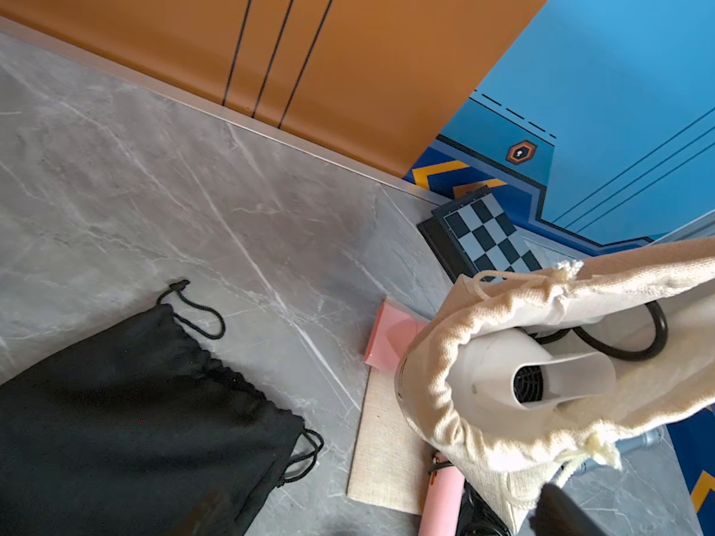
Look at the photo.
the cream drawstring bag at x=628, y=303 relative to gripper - Right 10 cm, then up 0 cm, then forward 9 cm.
